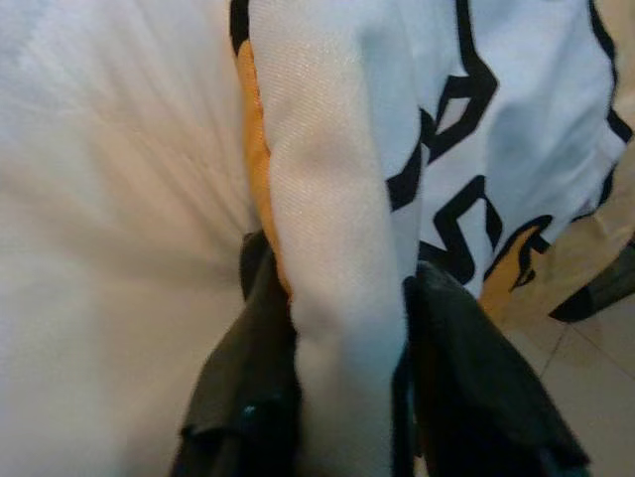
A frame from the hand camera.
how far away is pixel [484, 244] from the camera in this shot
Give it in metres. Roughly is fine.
0.13 metres
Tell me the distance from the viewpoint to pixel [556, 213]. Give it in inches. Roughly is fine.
7 inches
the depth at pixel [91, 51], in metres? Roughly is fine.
0.09 metres
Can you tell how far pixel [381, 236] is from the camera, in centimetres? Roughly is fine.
6 centimetres
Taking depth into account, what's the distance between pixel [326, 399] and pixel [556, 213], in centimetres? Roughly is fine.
16 centimetres
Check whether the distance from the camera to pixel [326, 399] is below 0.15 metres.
Yes
